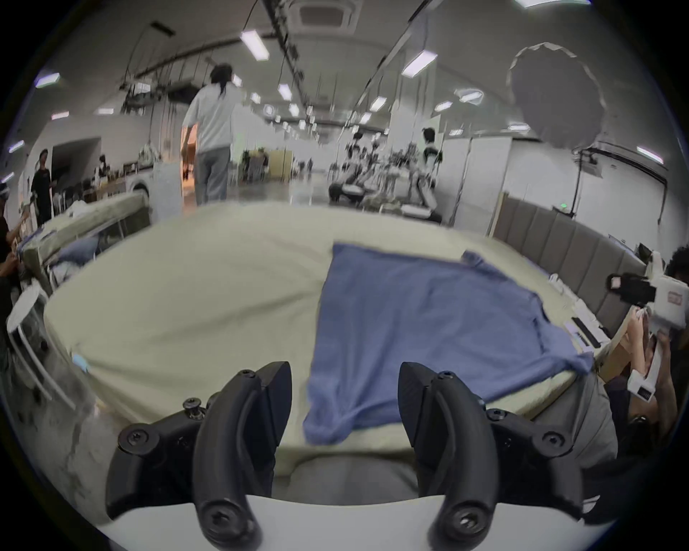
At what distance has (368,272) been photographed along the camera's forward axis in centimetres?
34.2

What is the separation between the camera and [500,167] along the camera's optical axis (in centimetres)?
213.6

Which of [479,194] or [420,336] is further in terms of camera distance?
[479,194]

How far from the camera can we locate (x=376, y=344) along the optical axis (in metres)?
0.219

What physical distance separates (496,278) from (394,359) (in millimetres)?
397

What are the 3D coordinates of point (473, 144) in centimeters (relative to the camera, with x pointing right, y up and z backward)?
(230.8, 237.6, -266.4)

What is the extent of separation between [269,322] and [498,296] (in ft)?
1.416

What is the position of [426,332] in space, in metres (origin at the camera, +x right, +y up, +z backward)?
(0.106, -0.073, -0.247)

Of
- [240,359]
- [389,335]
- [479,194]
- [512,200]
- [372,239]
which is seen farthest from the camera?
[479,194]

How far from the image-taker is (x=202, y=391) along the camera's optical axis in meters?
0.142

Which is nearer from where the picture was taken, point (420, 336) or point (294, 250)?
point (420, 336)

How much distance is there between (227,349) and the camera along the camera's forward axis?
7.29 inches

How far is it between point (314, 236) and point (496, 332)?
401 millimetres

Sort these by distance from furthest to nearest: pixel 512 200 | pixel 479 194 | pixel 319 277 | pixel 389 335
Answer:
pixel 479 194 → pixel 512 200 → pixel 319 277 → pixel 389 335

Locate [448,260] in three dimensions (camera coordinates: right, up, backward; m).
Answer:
(0.250, 0.039, -0.451)

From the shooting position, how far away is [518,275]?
0.482m

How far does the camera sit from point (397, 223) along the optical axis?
2.104 ft

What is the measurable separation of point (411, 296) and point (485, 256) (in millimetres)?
428

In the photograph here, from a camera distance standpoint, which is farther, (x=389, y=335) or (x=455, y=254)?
(x=455, y=254)

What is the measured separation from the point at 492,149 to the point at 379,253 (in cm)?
350.5

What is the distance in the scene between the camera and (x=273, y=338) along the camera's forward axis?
8.23 inches

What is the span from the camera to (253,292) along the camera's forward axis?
10.40 inches

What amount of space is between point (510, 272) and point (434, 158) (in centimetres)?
249.9
